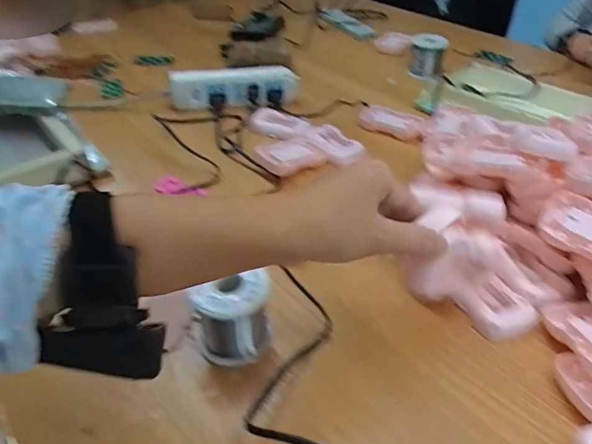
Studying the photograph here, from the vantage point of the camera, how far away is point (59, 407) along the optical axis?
34.1 cm

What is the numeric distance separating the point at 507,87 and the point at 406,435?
60.4 centimetres

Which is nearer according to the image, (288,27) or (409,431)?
(409,431)

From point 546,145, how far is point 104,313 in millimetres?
414

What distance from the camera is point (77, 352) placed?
25.7 cm

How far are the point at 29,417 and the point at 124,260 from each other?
0.186m

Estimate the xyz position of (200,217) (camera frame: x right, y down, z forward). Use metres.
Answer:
(-0.051, -0.002, 0.245)

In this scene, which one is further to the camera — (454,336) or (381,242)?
(454,336)

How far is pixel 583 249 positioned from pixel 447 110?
36.2 centimetres

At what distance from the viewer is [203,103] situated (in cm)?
71.8

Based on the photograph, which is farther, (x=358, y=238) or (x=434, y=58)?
(x=434, y=58)

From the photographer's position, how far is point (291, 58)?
862mm

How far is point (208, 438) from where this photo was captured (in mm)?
329

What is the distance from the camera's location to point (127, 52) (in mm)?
890

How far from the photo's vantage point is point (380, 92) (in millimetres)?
833

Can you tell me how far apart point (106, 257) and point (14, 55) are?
2.692ft

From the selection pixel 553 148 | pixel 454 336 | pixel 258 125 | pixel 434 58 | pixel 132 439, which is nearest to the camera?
pixel 132 439

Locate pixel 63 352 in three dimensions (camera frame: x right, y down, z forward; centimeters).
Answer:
(-12.8, 7.2, 25.6)

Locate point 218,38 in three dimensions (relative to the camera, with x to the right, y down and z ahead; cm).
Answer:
(-17.6, -41.8, 101.6)

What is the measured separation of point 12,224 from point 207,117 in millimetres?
520

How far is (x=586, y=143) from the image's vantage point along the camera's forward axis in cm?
47.2

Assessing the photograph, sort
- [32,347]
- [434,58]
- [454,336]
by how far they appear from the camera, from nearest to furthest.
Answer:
[32,347], [454,336], [434,58]

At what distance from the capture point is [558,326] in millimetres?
374
